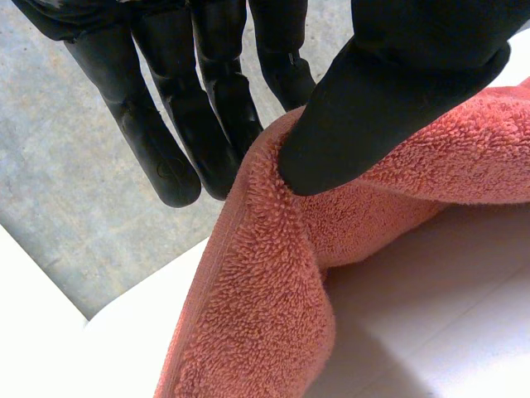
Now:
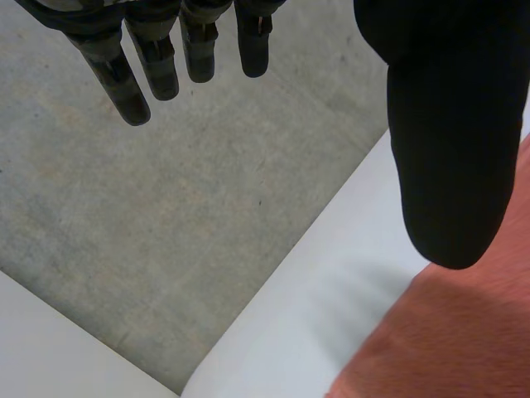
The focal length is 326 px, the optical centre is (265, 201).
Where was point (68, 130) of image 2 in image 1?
[52, 72]
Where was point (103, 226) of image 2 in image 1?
[62, 165]
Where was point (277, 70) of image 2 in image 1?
[250, 81]
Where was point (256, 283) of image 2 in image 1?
[180, 249]
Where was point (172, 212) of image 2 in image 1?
[126, 171]
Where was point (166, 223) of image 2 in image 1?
[118, 179]
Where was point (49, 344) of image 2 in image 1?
out of view
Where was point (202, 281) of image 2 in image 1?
[135, 235]
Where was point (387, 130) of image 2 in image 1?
hidden
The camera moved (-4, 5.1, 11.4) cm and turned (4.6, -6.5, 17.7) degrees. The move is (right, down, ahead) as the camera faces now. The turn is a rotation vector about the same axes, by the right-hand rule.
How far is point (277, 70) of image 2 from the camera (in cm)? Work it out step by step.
Same point in image 1: (250, 81)
Lens distortion: small
Without the rotation = (250, 81) rotated by (-4.6, 6.5, -17.7) degrees = (256, 114)
Parallax in y = 114 - 70 = 44 px
Pixels from centre = 114 - 201 = -87 px
Depth = (focal length · move down - pixels from centre · move ahead) / parallax = (326 · 5.1 - (-87) · 11.4) / 44 = (1662.6 - (-991.8)) / 44 = 2654.4 / 44 = 60.3 cm
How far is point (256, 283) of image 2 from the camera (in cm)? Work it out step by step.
Same point in image 1: (180, 249)
Lens distortion: small
Without the rotation = (180, 249) rotated by (-4.6, 6.5, -17.7) degrees = (239, 293)
Parallax in x = 239 - 256 = -17 px
Pixels from centre = 239 - 265 = -26 px
Depth = (focal length · move right - pixels from centre · move ahead) / parallax = (326 · (-4) - (-26) · 11.4) / (-17) = (-1304 - (-296.4)) / (-17) = -1007.6 / (-17) = 59.3 cm
